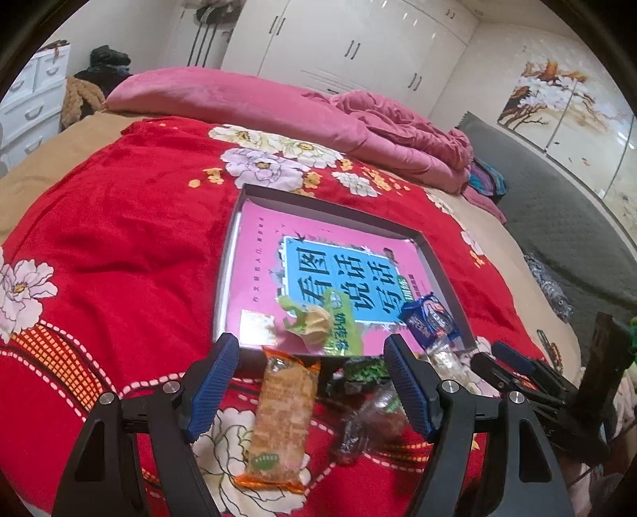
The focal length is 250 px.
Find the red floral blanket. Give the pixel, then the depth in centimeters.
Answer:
(119, 247), 19.5 centimeters

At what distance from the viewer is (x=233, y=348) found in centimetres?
10.6

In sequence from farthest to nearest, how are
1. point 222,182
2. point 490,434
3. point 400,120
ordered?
1. point 400,120
2. point 222,182
3. point 490,434

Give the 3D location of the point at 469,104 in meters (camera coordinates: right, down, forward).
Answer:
(1.609, -1.733, 1.691)

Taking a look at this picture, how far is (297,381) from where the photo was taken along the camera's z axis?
15.2 cm

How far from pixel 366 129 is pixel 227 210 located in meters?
0.585

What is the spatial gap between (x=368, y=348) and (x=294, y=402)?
113mm

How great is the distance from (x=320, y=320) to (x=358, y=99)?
1.011 metres

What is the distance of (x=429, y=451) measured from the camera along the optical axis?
17.0cm

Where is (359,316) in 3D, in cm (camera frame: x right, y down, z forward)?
(4.9, 4.7, 25.9)

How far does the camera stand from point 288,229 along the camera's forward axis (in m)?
0.315

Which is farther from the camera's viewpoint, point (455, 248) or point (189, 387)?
point (455, 248)

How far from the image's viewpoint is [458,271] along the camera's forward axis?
404 millimetres

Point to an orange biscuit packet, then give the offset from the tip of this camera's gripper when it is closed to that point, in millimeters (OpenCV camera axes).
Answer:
(282, 417), offset (-19, 57, 6)

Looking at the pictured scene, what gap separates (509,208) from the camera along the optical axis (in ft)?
4.021

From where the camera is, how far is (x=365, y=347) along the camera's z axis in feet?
0.774

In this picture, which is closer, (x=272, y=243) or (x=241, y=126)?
(x=272, y=243)

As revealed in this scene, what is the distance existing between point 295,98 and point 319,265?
595 millimetres

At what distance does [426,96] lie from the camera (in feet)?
6.912
